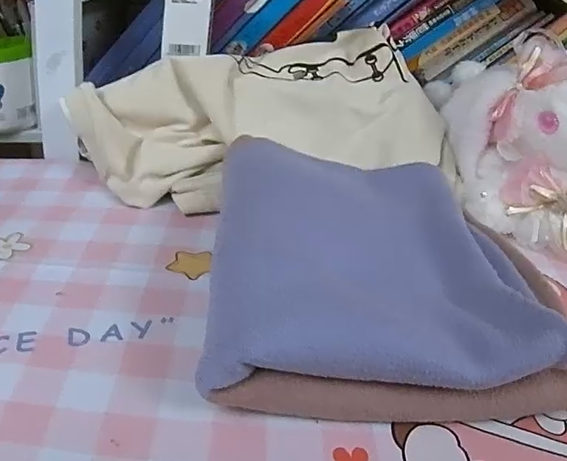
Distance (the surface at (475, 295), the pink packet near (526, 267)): no pink packet in this image
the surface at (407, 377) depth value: 23.7 cm
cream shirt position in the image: (250, 121)
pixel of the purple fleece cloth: (368, 261)
